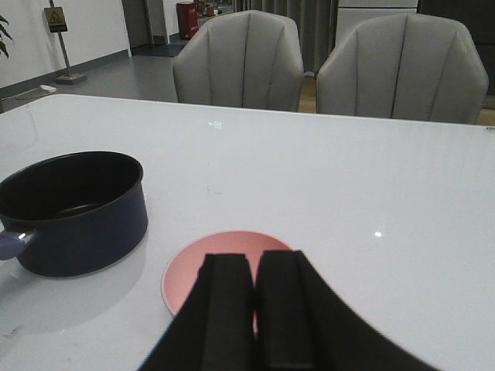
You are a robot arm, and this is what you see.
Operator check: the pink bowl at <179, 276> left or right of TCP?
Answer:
Pretty sure it's left.
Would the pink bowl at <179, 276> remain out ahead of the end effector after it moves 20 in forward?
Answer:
no
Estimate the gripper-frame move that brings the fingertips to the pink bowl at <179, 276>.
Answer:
Shift 2.7 in to the left, 5.9 in down and 8.5 in forward.
